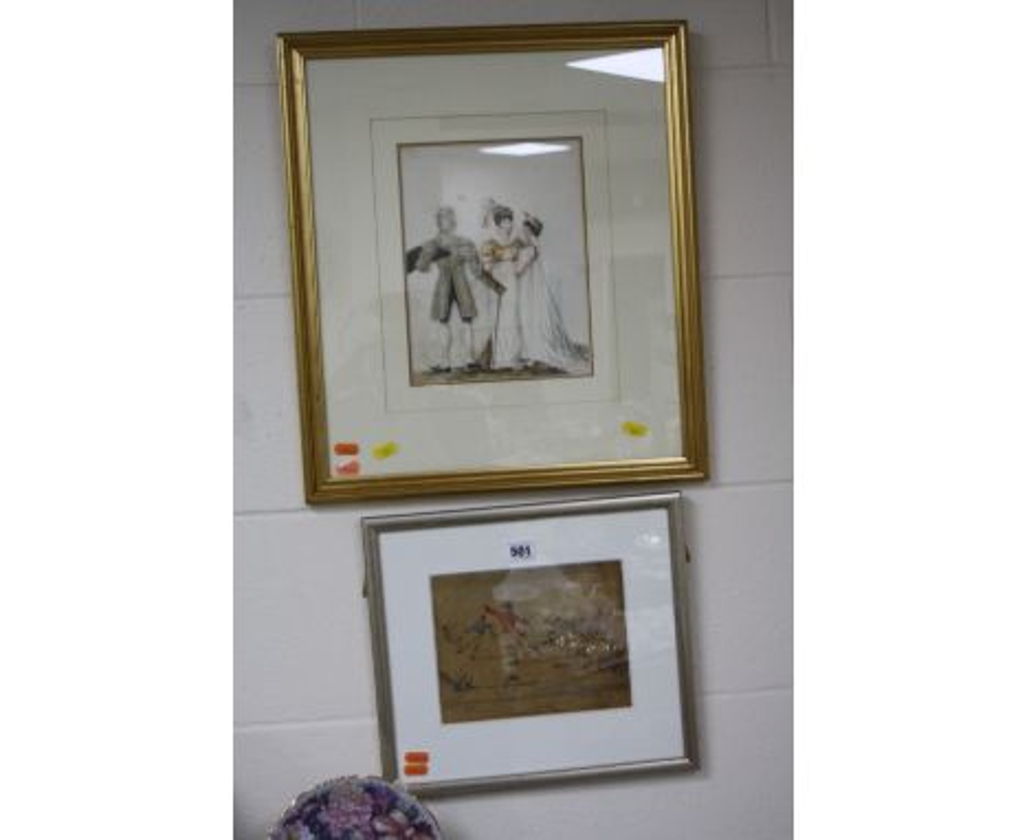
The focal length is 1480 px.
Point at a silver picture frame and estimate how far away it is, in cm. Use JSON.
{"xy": [528, 515], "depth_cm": 156.5}
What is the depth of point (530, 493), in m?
1.57
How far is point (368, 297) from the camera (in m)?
1.54
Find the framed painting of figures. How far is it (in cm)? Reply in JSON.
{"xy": [491, 260], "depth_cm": 154.6}
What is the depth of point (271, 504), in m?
1.55
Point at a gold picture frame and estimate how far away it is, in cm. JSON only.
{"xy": [678, 269], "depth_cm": 155.8}
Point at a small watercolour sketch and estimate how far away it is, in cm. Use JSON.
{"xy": [530, 640], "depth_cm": 157.7}
